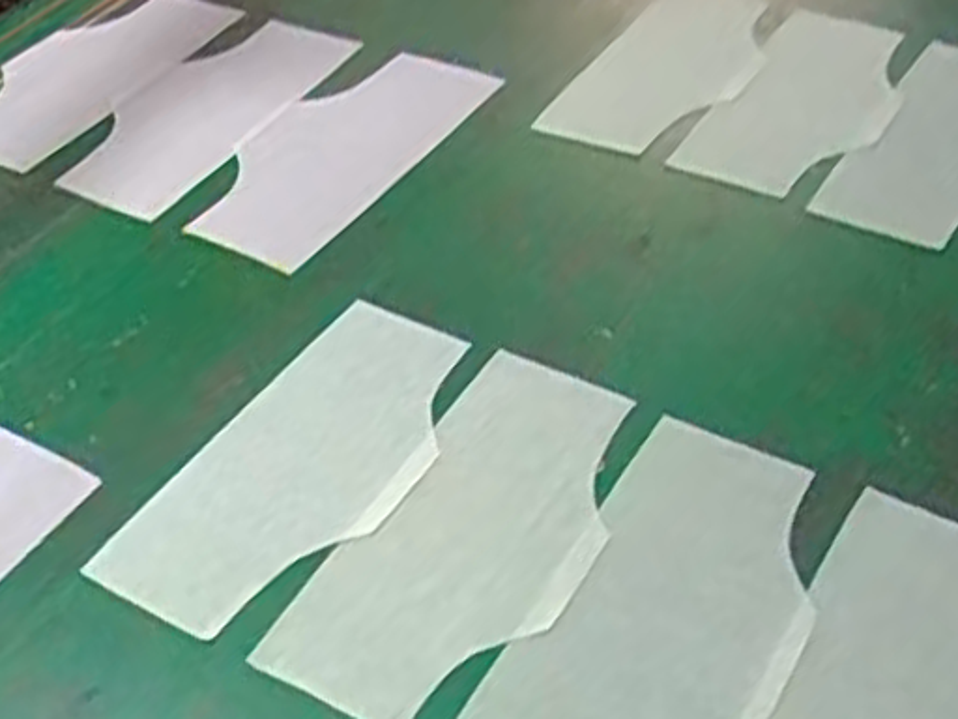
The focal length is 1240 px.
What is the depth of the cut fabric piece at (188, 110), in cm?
113.5
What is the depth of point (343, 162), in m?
1.05
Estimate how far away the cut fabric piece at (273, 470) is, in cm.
78.9
